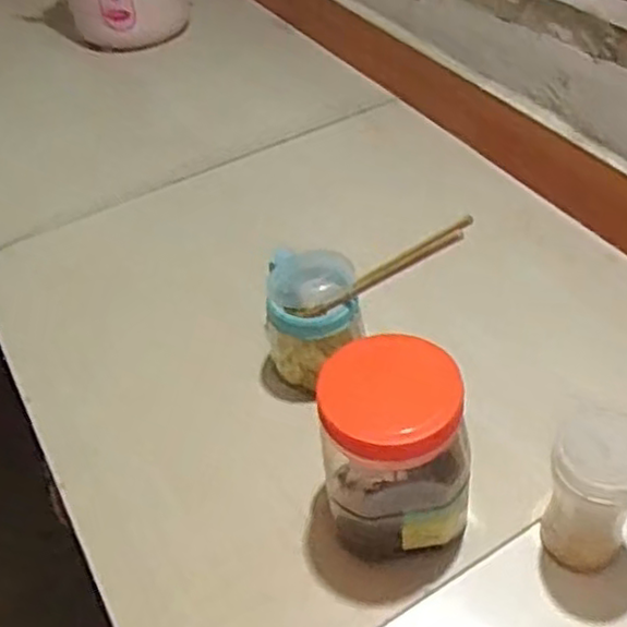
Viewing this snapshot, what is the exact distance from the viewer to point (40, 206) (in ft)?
3.578

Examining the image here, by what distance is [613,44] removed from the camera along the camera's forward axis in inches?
27.32

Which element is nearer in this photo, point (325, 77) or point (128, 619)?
point (128, 619)

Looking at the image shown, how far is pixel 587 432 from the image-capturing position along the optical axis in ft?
1.638

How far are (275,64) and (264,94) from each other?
0.204 feet

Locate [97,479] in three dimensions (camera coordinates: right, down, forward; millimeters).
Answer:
(-176, 136, 649)

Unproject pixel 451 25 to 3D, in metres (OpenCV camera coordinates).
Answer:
(0.171, -0.356, 0.933)

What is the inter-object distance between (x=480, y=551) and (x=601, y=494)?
123mm

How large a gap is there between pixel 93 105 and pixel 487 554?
102.6cm

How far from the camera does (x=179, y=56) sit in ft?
4.479

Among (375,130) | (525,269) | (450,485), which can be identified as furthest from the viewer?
(375,130)

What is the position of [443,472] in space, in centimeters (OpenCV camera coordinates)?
(8.8, 10.8, 51.8)

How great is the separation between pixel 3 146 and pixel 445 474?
92.2 centimetres

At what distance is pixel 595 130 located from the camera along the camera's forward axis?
0.770m

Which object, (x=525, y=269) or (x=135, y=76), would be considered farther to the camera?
(x=135, y=76)

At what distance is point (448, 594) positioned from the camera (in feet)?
1.785

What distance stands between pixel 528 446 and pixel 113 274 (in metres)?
0.458

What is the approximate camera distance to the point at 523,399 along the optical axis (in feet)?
2.124

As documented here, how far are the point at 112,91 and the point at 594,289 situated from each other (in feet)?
2.984

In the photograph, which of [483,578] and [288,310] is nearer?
[483,578]

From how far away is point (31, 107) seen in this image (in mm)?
1298

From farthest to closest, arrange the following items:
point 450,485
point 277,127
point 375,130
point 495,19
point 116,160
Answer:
point 277,127
point 116,160
point 375,130
point 495,19
point 450,485

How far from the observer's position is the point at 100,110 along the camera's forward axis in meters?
1.291
